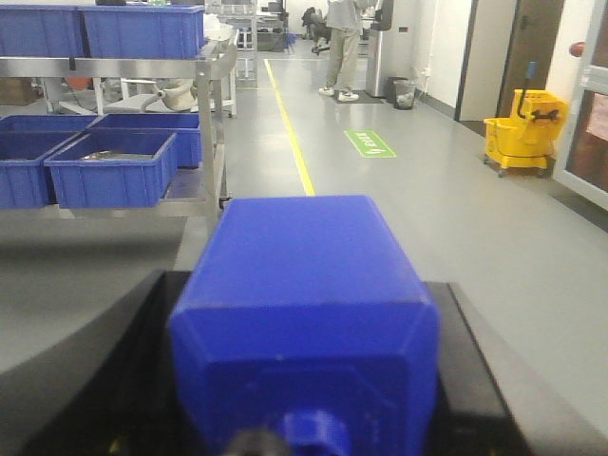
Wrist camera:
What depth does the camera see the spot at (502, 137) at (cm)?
311.7
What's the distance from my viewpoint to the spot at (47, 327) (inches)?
64.4
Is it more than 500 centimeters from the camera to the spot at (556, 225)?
no
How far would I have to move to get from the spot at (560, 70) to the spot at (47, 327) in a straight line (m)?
3.241
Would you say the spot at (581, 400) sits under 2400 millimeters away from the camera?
yes
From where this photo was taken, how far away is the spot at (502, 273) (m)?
2.025
